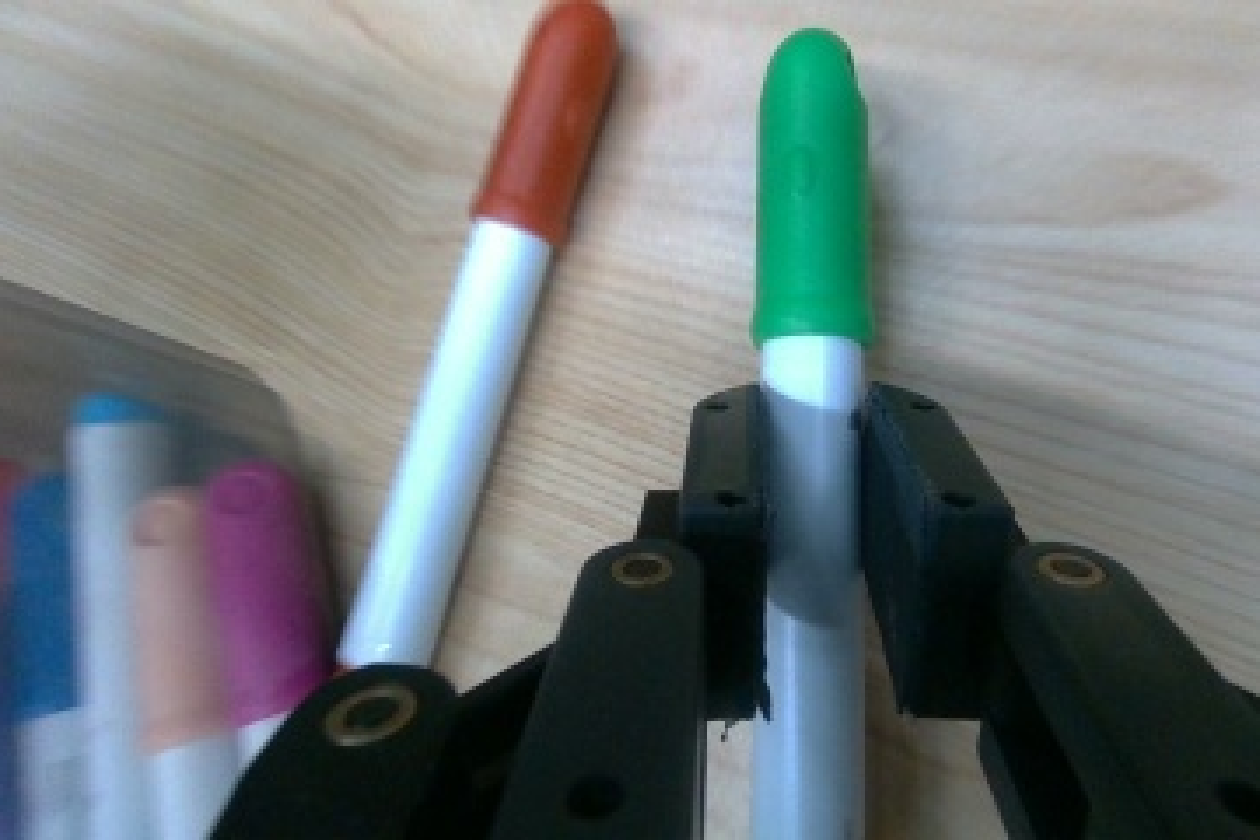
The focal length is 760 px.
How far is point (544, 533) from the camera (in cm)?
14.0
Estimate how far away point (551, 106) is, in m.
0.14
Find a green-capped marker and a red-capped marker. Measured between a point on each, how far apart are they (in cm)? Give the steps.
Green-capped marker: pixel (813, 211), depth ≈ 9.7 cm
Red-capped marker: pixel (505, 281), depth ≈ 13.4 cm
Gap across the image ≈ 5.0 cm
Depth gap = 13.4 − 9.7 = 3.7 cm
Distance = √(gap across the image² + depth gap²) = √(5.0² + 3.7²) = 6.2 cm
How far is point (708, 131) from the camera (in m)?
0.14
